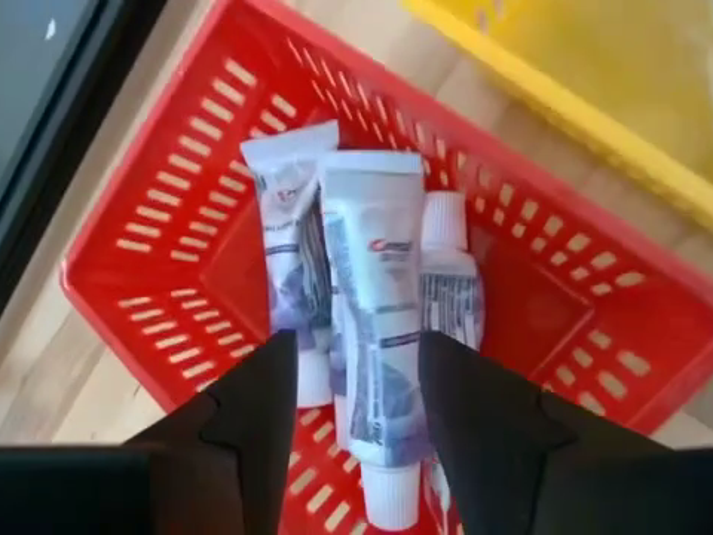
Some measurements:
How far away from the viewer does the point at (291,86) sit?
(a) 7.7 cm
(b) 16.7 cm
(c) 36.6 cm
Answer: b
How far would I have to move to get from the red basket at (180,254) to the point at (238,379) in a straight line?
(a) 3.6 cm
(b) 21.6 cm
(c) 6.5 cm
(d) 11.9 cm
Answer: d
As seen in the photo, which lies farther from the camera: the red basket at (180,254) or the point at (410,259)?
(a) the point at (410,259)
(b) the red basket at (180,254)
Answer: b
Can you see whether the point at (453,364) or the point at (198,119) is farther from the camera?
(a) the point at (198,119)
(b) the point at (453,364)
Answer: a
